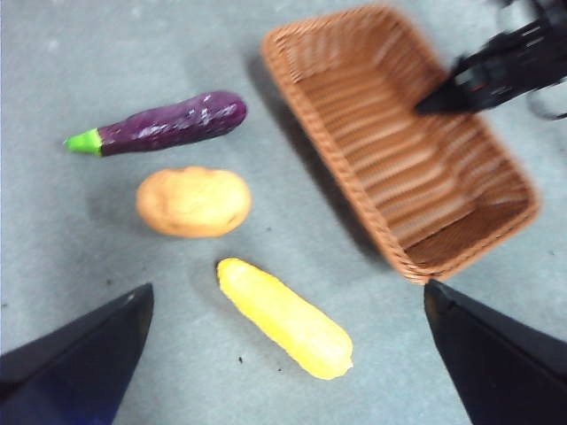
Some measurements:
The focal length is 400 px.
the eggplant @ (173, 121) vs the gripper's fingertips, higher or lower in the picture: higher
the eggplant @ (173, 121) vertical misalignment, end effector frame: up: 20 mm
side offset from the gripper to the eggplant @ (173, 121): left: 110 mm
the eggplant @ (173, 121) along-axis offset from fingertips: 269 mm
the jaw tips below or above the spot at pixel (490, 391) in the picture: above
